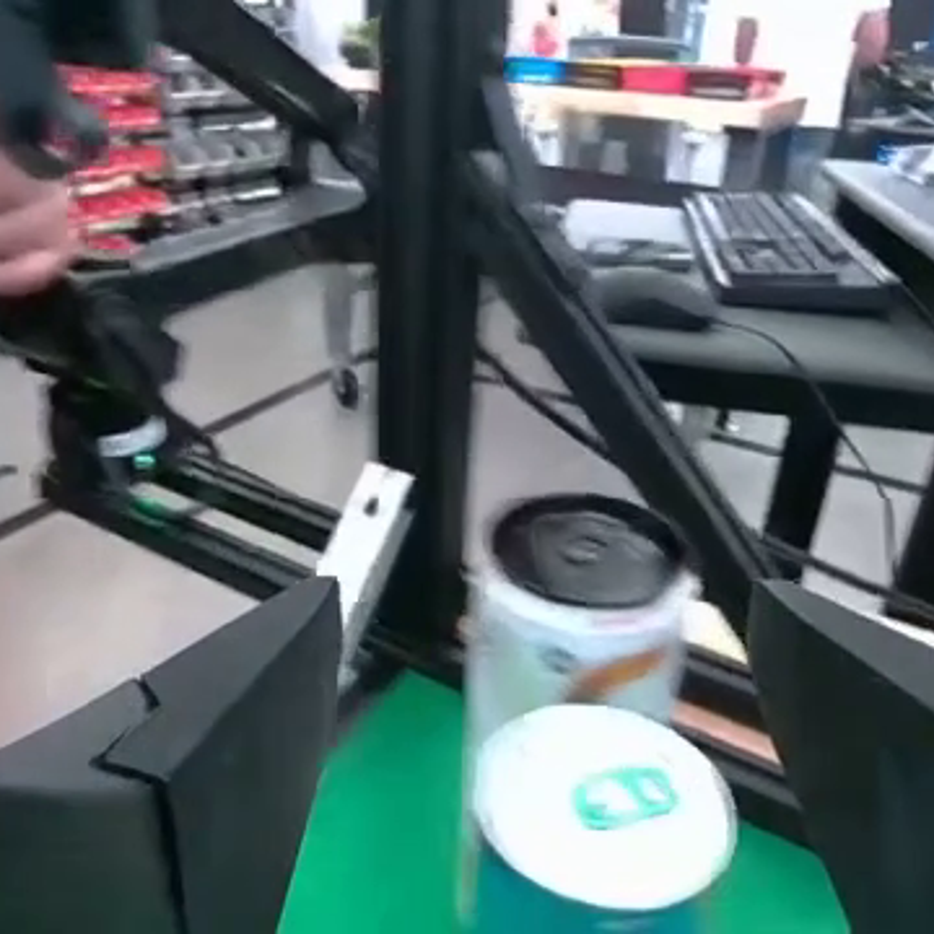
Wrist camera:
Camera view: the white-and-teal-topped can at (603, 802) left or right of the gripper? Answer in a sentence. For the white-and-teal-topped can at (603, 802), it's right.
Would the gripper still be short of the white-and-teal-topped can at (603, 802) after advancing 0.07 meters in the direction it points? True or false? False.
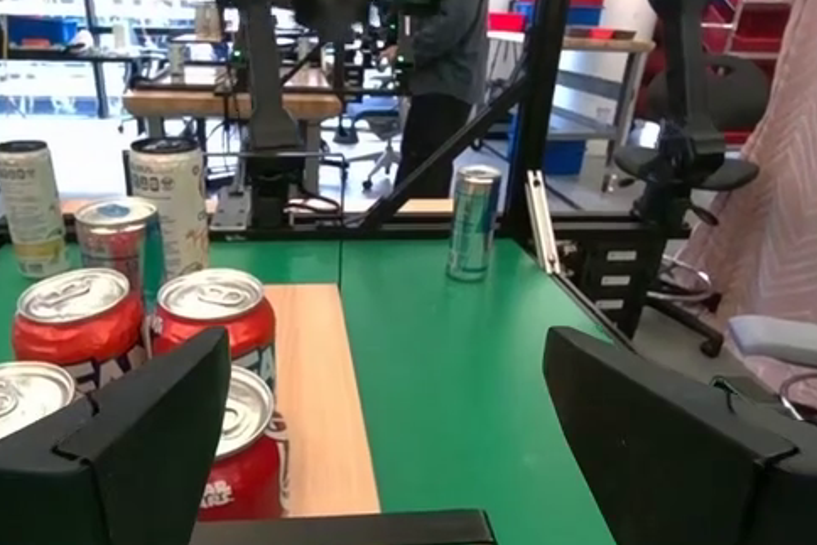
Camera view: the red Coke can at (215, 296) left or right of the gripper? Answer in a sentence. For the red Coke can at (215, 296), it's left.
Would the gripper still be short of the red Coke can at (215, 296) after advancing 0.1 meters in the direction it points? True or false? True.
